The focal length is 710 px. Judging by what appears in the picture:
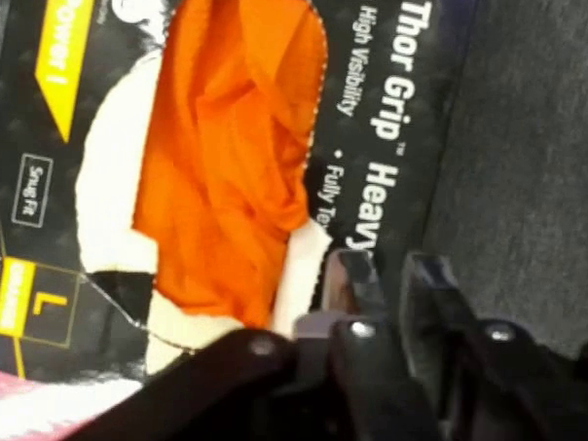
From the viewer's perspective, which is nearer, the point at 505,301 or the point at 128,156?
the point at 128,156

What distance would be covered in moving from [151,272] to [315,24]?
0.076 metres

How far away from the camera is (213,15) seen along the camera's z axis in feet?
0.592

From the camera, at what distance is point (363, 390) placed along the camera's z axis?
0.102 m

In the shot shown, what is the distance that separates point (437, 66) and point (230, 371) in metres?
0.105

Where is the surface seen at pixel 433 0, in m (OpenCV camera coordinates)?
(0.035, -0.055, 0.180)

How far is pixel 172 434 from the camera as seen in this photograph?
9.6cm

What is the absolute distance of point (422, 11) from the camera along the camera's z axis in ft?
0.591

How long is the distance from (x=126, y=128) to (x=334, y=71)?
0.182 feet

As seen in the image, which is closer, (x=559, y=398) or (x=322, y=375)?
(x=559, y=398)

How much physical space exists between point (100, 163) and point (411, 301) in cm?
8.7

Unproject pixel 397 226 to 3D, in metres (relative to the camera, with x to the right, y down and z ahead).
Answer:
(0.026, 0.001, 0.182)

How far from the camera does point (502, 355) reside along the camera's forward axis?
122 mm

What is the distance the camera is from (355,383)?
0.104 meters

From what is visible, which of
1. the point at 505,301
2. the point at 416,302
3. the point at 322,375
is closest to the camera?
the point at 322,375

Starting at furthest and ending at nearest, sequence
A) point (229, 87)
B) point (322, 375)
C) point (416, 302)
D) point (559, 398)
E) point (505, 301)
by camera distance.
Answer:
point (505, 301)
point (229, 87)
point (416, 302)
point (322, 375)
point (559, 398)

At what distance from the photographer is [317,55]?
180 millimetres

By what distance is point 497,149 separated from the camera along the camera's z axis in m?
0.261

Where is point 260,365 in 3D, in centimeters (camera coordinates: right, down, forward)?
(-0.5, 2.3, 11.4)

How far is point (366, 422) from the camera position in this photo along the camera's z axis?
0.094 metres

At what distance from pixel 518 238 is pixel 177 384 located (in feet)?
0.598

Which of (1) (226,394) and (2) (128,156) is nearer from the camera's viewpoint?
(1) (226,394)

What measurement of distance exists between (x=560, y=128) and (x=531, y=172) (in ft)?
0.060
